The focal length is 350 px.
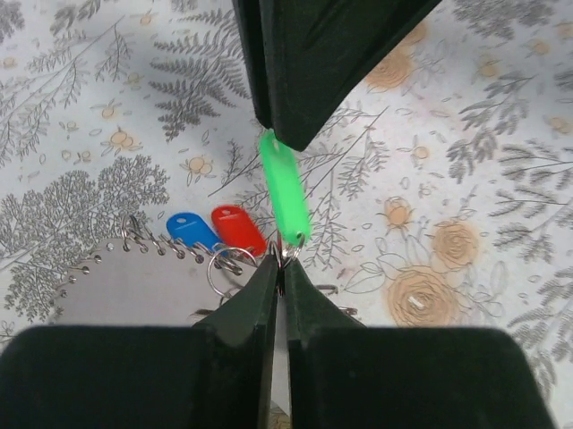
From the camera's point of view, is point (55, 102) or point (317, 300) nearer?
point (317, 300)

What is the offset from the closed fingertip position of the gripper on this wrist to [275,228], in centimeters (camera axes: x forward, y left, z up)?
(6.6, 0.4, 1.3)

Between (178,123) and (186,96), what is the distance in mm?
24

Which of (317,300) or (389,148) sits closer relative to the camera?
(317,300)

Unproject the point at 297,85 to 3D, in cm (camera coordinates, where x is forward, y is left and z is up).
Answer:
(11.2, -0.3, 4.3)

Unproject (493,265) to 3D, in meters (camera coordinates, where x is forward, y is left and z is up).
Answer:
(0.206, -0.122, -0.028)

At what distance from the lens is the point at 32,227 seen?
219mm

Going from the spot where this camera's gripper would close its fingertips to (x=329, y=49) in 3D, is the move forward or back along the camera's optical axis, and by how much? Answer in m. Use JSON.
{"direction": "back", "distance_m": 0.041}

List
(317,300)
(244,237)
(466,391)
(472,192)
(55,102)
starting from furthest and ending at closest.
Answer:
1. (55,102)
2. (472,192)
3. (244,237)
4. (317,300)
5. (466,391)

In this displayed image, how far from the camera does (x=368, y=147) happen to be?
23.4cm

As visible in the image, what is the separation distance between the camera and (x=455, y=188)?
0.732 ft

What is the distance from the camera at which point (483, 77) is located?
0.252 meters

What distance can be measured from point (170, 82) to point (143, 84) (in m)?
0.020

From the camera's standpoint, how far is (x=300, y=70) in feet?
0.357

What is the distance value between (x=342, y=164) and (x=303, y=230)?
3.88 inches

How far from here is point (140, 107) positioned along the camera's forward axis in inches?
9.76

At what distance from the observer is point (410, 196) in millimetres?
222

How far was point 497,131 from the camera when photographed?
23.7 cm

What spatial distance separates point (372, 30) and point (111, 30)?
0.820 feet

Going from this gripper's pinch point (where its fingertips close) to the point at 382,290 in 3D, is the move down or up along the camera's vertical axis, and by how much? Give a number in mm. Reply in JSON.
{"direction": "down", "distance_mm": 23}

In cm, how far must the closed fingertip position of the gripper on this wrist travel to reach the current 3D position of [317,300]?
5.5

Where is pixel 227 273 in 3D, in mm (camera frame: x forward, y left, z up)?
(171, 30, -27)

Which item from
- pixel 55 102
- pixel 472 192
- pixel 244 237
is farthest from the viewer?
pixel 55 102

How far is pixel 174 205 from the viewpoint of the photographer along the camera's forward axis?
0.730 ft

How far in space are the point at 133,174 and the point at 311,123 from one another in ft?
0.506

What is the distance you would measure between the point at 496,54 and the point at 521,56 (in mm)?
18

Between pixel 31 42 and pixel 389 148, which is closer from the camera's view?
pixel 389 148
